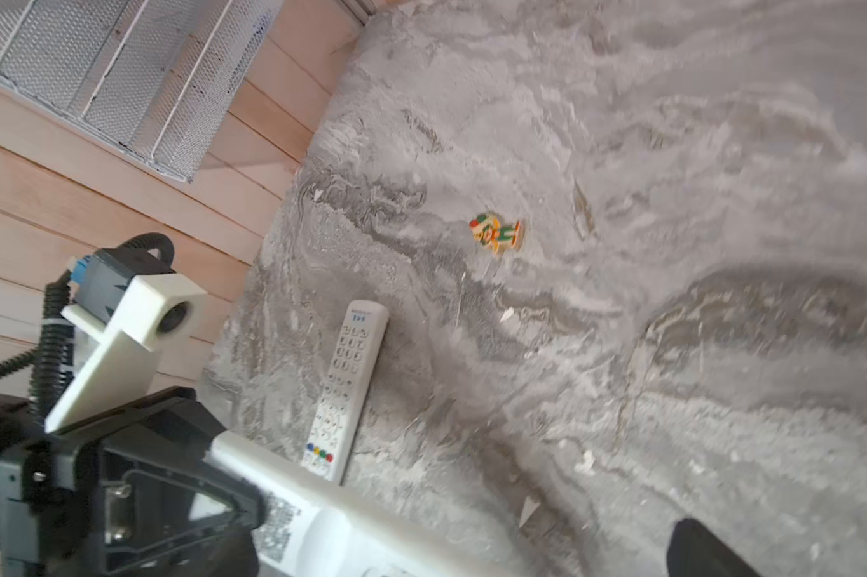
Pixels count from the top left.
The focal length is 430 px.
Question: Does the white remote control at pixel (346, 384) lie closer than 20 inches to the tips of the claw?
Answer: yes

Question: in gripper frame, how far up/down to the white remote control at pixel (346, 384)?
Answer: 5.9 inches down

